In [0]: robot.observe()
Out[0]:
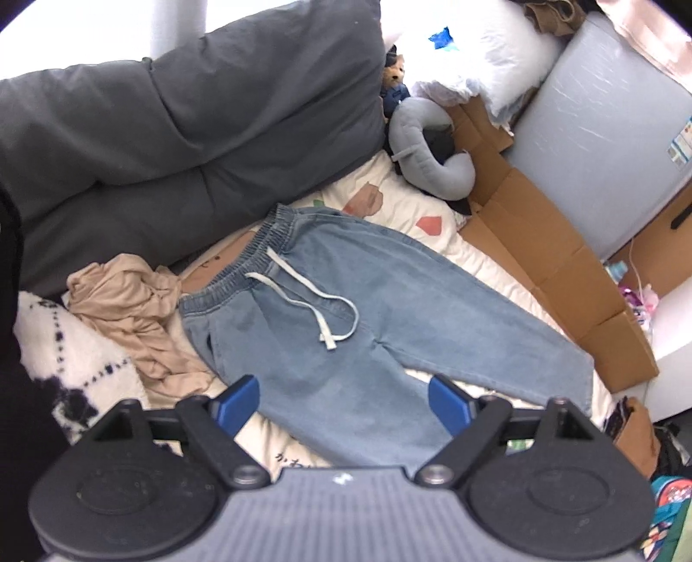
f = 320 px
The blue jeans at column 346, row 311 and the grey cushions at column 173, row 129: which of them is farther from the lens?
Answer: That's the blue jeans.
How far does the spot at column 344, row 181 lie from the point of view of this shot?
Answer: I'd estimate 70.5 centimetres.
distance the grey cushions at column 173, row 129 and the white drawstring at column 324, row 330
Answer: ~41.3 centimetres
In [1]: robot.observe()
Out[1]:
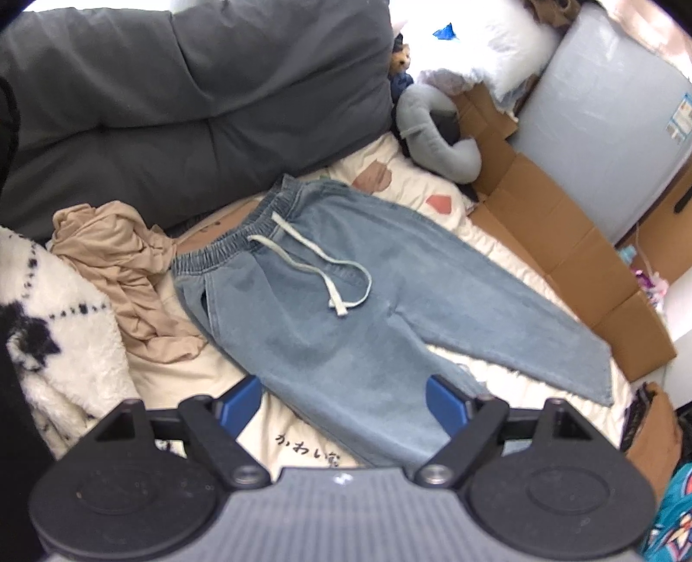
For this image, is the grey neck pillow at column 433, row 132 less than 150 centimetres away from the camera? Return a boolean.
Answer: True
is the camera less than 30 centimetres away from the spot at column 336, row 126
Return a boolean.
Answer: False
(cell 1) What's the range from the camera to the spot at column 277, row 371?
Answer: That's 41.0 centimetres.
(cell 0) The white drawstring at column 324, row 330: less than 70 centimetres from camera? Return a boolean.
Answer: True
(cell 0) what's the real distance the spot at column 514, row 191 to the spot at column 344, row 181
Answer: Best guess: 49.6 centimetres.
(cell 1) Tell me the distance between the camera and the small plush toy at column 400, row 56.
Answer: Roughly 61.3 centimetres from the viewpoint.
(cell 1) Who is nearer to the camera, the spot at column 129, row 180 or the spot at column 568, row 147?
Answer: The nearer one is the spot at column 129, row 180.
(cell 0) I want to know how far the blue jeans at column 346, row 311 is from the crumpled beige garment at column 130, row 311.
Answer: Roughly 37.0 centimetres in a straight line.
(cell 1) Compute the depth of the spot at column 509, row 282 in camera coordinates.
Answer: Roughly 64.6 centimetres from the viewpoint.
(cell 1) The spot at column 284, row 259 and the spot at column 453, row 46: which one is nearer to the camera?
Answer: Looks like the spot at column 284, row 259.
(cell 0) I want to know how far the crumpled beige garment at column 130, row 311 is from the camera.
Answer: Roughly 41.3 centimetres.
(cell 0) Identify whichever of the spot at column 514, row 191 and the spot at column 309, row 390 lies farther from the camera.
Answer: The farther one is the spot at column 514, row 191.
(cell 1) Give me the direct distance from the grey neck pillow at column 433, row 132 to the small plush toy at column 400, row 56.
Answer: It comes to 22.7 centimetres.
